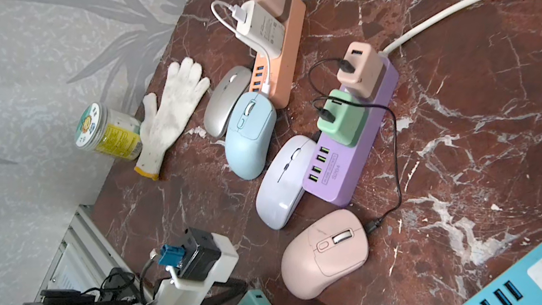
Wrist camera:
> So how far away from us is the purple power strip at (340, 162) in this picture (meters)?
about 0.346 meters
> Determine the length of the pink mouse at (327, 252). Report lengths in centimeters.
about 9.8 centimeters
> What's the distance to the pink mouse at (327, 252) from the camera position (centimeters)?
about 32.3 centimeters
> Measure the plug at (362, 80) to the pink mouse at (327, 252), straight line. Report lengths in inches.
about 6.4 inches
